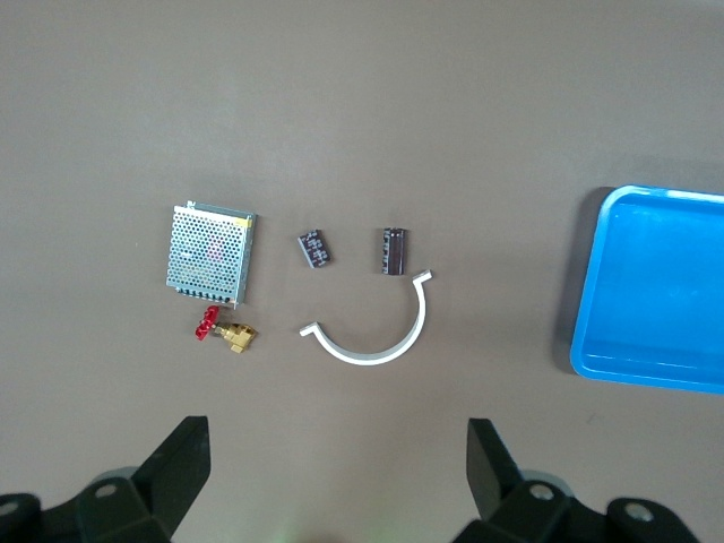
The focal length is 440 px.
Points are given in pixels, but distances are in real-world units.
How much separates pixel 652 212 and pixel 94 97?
2.523 ft

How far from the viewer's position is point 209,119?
58.8cm

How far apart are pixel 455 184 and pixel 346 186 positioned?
14.7 centimetres

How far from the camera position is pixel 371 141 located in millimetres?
585

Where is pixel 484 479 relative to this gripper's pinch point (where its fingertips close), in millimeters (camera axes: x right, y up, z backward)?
(45, 3, 36)

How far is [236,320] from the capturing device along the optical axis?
2.090 ft

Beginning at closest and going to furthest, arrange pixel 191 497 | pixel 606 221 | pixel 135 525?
pixel 135 525
pixel 191 497
pixel 606 221

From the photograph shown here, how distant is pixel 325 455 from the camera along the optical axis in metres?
0.670

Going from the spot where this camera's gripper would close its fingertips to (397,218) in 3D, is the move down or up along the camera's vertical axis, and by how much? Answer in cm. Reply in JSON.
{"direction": "up", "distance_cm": 14.1}

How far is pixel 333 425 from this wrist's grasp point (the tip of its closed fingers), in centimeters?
52.4

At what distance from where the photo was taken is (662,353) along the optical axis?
621mm

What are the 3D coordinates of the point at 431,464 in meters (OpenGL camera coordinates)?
(0.101, -0.287, -0.666)

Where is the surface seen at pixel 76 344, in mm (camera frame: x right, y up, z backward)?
(-435, -102, -653)

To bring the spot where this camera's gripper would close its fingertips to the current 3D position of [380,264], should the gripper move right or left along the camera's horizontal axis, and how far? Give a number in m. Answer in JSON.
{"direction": "right", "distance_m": 0.031}

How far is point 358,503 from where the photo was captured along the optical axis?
683mm

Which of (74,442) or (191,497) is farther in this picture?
(74,442)

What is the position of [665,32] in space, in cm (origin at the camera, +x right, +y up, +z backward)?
(37.8, 30.7, -54.8)

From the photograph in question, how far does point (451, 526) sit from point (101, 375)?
0.590 metres

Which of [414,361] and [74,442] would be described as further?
[74,442]

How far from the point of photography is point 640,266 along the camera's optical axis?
59.9 cm

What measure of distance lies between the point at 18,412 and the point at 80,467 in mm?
128

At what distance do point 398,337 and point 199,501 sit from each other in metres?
0.418

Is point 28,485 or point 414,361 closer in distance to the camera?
point 414,361

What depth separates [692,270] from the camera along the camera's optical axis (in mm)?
598

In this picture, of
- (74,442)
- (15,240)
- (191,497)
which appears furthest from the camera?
(74,442)

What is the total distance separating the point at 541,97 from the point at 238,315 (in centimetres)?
50.9

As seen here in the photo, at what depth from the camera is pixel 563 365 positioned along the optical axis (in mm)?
631
